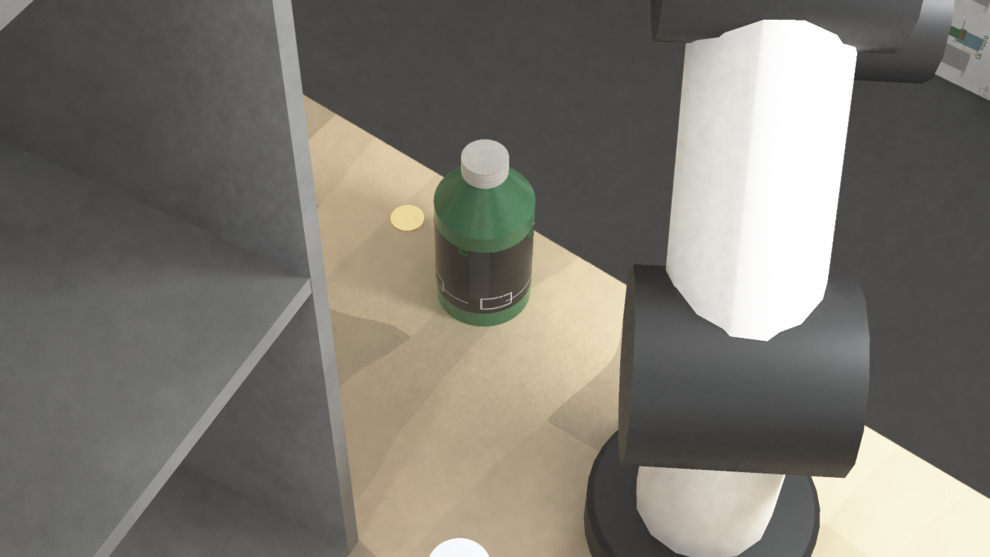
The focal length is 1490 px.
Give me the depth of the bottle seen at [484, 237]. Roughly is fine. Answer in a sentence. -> The camera is separated from the bottle seen at [484, 237] by 37 in.
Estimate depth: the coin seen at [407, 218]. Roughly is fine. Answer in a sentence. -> The range from the camera to the coin seen at [407, 218] is 42 in.
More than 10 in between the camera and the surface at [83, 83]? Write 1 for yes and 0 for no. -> 1
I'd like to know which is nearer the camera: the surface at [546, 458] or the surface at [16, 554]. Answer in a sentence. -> Of the surface at [16, 554] and the surface at [546, 458], the one nearer the lens is the surface at [16, 554].
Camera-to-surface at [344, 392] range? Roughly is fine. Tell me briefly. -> The scene depth at the surface at [344, 392] is 39 in.
